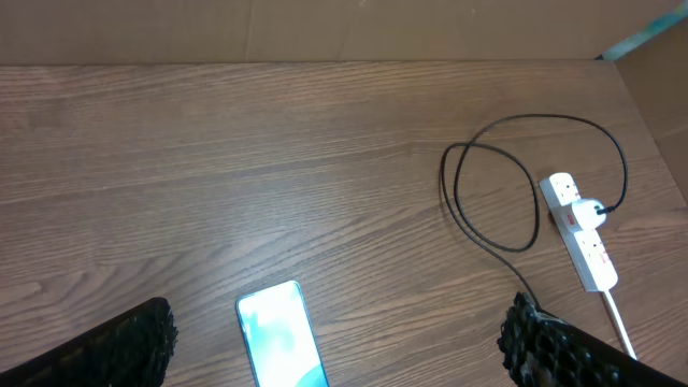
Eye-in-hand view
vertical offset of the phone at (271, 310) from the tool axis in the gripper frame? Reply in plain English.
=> It's 23 centimetres down.
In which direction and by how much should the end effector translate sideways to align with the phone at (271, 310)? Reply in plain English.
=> It's 9 centimetres to the left.
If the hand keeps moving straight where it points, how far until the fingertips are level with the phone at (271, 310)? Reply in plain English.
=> About 24 centimetres, forward only.
